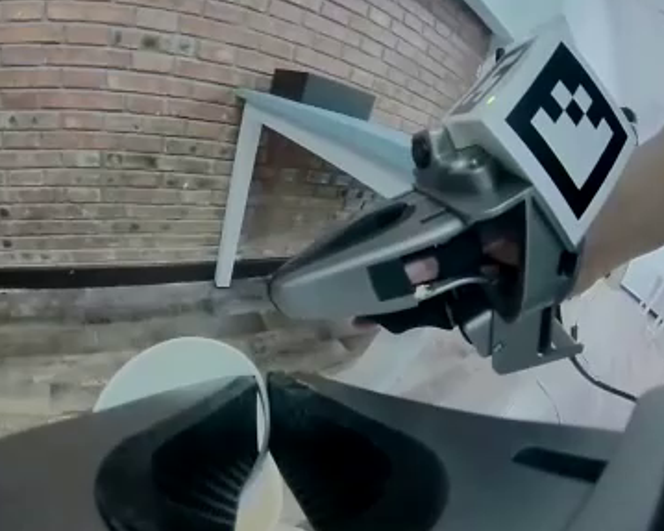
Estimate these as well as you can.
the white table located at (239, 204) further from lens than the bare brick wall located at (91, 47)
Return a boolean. True
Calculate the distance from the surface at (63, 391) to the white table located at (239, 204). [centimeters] 79.8 centimeters.
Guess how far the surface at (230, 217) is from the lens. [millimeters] 929 millimeters.
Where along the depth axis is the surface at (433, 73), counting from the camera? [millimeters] 1113 millimeters.
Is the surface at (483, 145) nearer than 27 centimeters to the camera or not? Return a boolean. True
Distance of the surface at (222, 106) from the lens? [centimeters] 72.2 centimeters.
